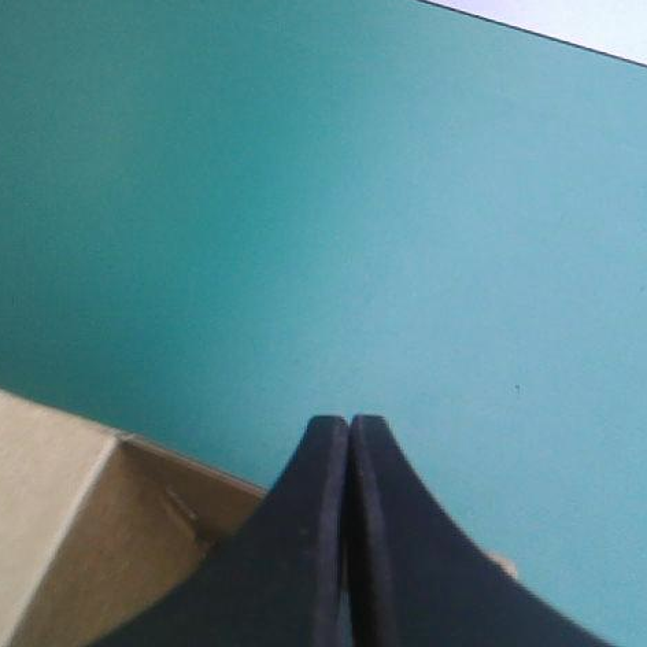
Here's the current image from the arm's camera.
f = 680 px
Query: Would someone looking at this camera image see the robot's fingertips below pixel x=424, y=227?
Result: yes
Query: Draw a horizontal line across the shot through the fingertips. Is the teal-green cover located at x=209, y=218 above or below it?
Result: above
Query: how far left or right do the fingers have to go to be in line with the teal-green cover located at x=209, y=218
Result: left 78 mm
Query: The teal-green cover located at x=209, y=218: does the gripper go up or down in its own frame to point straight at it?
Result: down
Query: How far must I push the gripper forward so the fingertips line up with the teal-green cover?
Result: 276 mm
